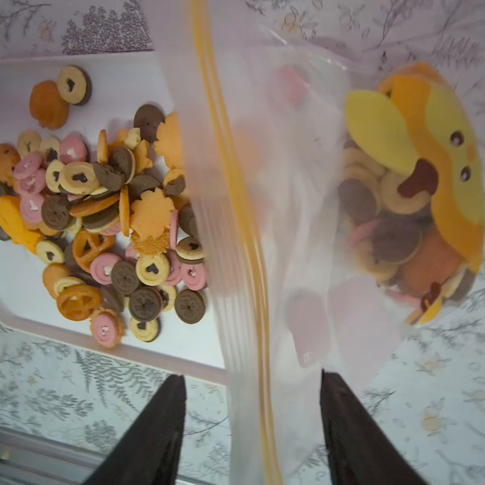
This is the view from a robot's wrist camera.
The remaining forward travel before the fingers are even with the white tray near <128, 81> is 0.221m.
To be in line with the white tray near <128, 81>, the fingertips should slide 0.116m left.
To point right at the white tray near <128, 81>, the image-frame shift for the gripper is up.
